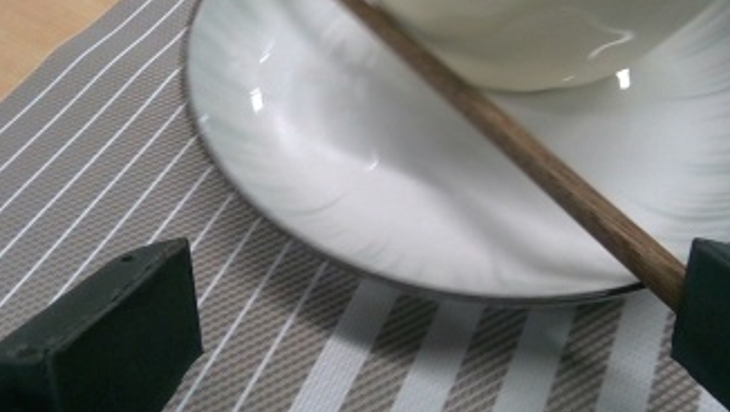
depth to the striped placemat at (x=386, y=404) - 11.9 cm
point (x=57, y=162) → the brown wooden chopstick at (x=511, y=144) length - 14.9 cm
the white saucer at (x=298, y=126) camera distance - 15.7 cm
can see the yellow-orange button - no
